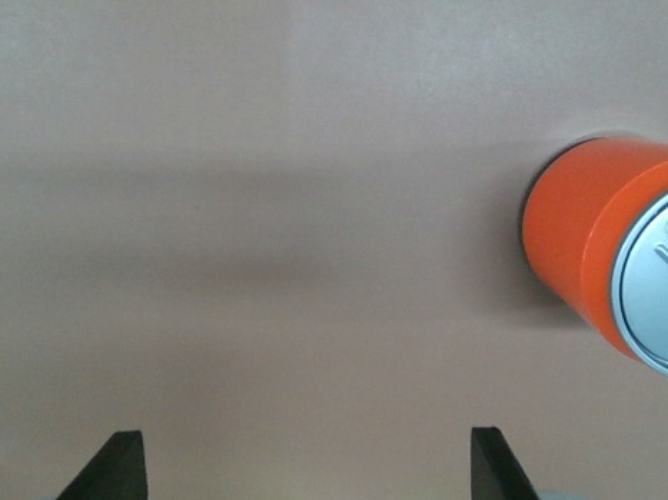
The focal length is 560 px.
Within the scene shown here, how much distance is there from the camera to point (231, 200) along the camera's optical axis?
603 mm

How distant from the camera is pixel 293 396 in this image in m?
0.664

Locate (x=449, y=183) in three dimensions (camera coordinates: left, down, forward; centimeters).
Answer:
(-12.3, -7.1, 58.7)

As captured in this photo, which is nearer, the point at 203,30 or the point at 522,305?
the point at 203,30

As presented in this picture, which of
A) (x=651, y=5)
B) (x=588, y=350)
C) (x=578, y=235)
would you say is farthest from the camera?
(x=588, y=350)

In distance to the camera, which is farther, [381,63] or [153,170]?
[153,170]

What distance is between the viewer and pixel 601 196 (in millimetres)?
438

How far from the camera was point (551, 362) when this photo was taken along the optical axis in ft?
2.086

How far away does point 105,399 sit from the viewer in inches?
26.64

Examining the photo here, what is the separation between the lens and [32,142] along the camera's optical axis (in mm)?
596

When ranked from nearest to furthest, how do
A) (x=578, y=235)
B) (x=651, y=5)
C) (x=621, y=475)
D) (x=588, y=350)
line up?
(x=578, y=235)
(x=651, y=5)
(x=588, y=350)
(x=621, y=475)

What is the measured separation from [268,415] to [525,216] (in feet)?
1.238

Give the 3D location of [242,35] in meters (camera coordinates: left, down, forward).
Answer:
(0.093, -0.219, 0.556)

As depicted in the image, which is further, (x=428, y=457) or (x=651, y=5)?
(x=428, y=457)

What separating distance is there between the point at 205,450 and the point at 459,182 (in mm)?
446

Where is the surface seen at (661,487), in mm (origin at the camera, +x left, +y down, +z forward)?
(-402, 292, 672)

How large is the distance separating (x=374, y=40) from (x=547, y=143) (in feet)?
0.686

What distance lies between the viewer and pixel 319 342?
2.110 feet

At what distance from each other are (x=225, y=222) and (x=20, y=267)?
0.245m

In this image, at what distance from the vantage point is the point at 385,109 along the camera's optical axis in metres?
0.569

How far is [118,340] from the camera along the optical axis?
0.655m

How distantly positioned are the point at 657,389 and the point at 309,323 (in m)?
0.413

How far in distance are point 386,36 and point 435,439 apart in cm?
46.5
